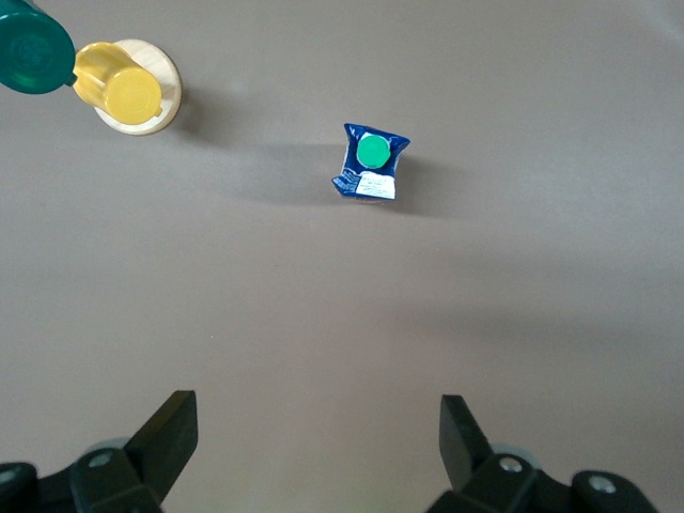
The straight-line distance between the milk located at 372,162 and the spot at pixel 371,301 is 28 centimetres.
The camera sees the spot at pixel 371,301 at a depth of 64 centimetres.
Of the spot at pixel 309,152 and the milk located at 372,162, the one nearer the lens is the milk located at 372,162.
